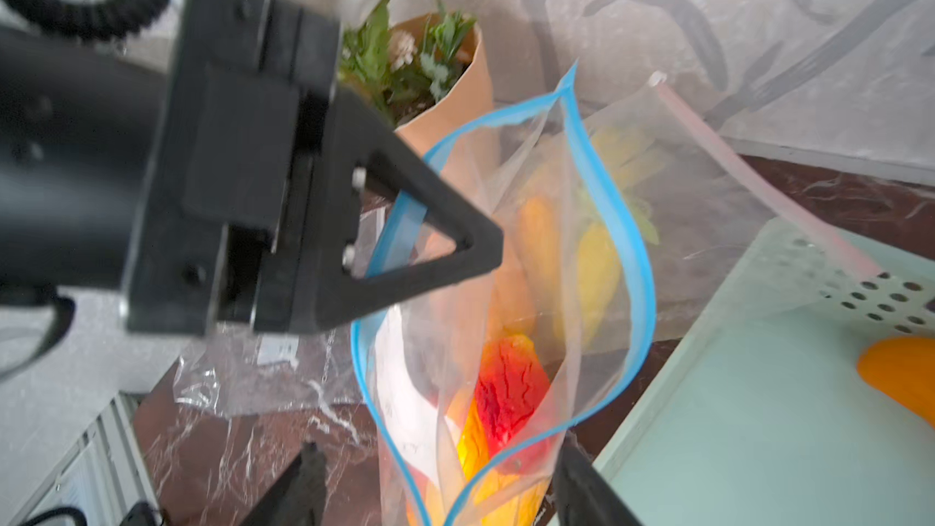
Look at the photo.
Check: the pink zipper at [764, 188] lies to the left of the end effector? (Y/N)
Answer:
N
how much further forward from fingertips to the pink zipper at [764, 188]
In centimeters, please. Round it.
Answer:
I'd say 22 cm.
